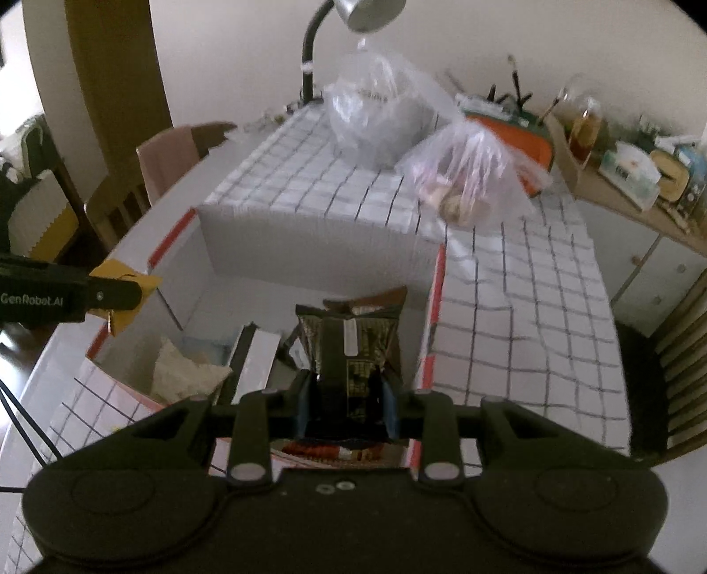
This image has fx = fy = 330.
The estimated depth of the surface at (442, 115) from the camera is 15.4 inches.
From the lens, the pale crinkled bag at (186, 367) is about 10.9 inches away.
The z-distance from the camera to the white flat carton at (261, 353) is 12.6 inches.
In camera coordinates, the surface at (145, 82) has a depth of 66.5 inches.
The vector from the pale crinkled bag at (186, 367) to the white flat carton at (261, 353) has a length of 3.0 inches.
